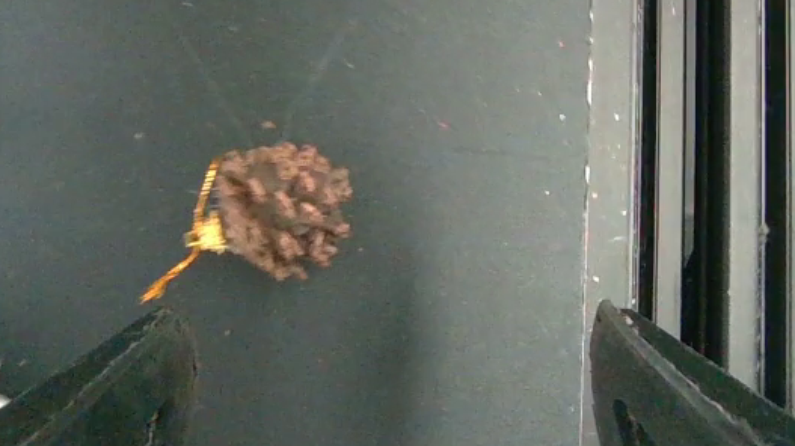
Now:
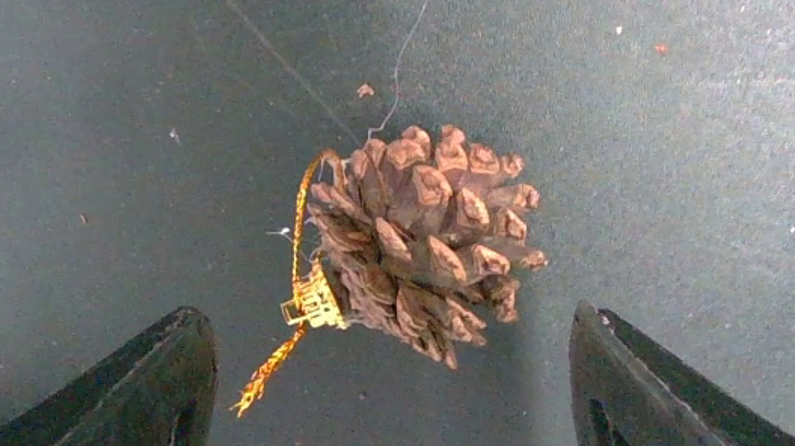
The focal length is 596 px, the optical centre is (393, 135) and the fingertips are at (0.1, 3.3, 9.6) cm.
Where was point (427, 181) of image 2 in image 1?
[283, 165]
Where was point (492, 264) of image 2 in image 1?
[311, 214]
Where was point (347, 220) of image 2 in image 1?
[234, 179]
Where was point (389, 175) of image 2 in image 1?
[267, 162]
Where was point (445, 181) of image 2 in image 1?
[295, 168]
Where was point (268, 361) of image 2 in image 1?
[172, 270]
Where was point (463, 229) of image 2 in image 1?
[299, 194]
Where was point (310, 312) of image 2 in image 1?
[201, 239]
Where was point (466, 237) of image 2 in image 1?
[299, 198]
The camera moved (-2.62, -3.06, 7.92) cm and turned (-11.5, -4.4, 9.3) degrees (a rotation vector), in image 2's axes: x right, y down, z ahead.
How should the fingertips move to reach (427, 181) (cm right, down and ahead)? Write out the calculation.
In image 1: (283, 165)
Lens distortion: small
Corrected for the turn = (283, 165) rotated by (11.5, 4.4, -9.3) degrees = (326, 59)
Parallax in y = 59 − 181 = -122 px
Pixels from centre = 59 − 135 = -76 px
Depth = (focal length × move down − pixels from centre × move ahead) ÷ parallax = (596 × (-3.06) − (-76) × 7.92) ÷ (-122) = (-1823.76 − (-601.92)) ÷ (-122) = -1221.84 ÷ (-122) = 10.0 cm
Right of the camera = (x − centre x) × depth ÷ focal length = (427 − 393) × 10.0 ÷ 596 = 0.6 cm
Down from the camera = (y − centre y) × depth ÷ focal length = (181 − 135) × 10.0 ÷ 596 = 0.8 cm
Offset = (right, down, depth) − fingertips = (0.6, 0.8, 10.0) − (0.1, 3.3, 9.6) = (0.5, -2.5, 0.4) cm
If I closed now, would that point be between the fingertips? no
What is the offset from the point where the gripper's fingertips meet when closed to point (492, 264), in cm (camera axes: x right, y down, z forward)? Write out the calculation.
In image 1: (311, 214)
Lens distortion: small
Corrected for the turn = (311, 214) rotated by (11.5, 4.4, -9.3) degrees = (362, 103)
Parallax in y = 103 − 264 = -161 px
Pixels from centre = 103 − 135 = -32 px
Depth = (focal length × move down − pixels from centre × move ahead) ÷ parallax = (596 × (-3.06) − (-32) × 7.92) ÷ (-161) = (-1823.76 − (-253.44)) ÷ (-161) = -1570.32 ÷ (-161) = 9.8 cm
Right of the camera = (x − centre x) × depth ÷ focal length = (492 − 393) × 9.8 ÷ 596 = 1.6 cm
Down from the camera = (y − centre y) × depth ÷ focal length = (264 − 135) × 9.8 ÷ 596 = 2.1 cm
Offset = (right, down, depth) − fingertips = (1.6, 2.1, 9.8) − (0.1, 3.3, 9.6) = (1.5, -1.2, 0.2) cm
If I closed now, would that point be between the fingertips? maybe
